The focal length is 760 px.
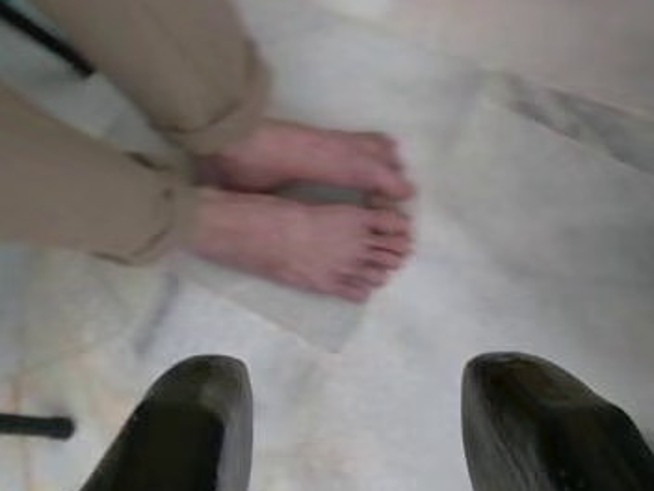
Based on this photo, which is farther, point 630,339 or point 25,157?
point 630,339

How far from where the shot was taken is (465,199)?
0.695 meters

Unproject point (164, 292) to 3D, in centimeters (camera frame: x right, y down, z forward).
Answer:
(-16.2, 4.8, 74.6)

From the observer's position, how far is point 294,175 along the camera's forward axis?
0.688m

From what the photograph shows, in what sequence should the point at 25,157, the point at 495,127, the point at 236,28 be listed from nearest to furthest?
the point at 25,157 → the point at 236,28 → the point at 495,127

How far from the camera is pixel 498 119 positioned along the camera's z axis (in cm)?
71.1

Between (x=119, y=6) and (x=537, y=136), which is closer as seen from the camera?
(x=119, y=6)

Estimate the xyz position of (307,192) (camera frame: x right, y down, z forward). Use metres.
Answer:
(-0.018, -0.049, 0.711)

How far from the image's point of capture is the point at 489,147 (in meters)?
0.705

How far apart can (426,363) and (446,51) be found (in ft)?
0.998

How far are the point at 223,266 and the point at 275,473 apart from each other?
206mm

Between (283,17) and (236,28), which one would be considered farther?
(283,17)

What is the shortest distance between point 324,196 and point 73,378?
318 mm

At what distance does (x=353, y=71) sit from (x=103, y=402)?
1.360ft

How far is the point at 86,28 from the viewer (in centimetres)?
48.4

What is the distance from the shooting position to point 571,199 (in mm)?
671

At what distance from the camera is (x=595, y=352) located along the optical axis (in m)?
0.625

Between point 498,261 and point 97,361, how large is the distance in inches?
16.04

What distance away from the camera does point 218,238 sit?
674mm

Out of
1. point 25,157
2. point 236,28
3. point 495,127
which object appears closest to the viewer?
point 25,157

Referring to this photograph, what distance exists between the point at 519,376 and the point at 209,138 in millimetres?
564

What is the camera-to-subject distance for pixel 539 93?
27.96 inches

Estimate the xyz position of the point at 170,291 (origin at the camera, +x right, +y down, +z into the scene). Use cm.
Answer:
(-15.6, 4.6, 74.5)
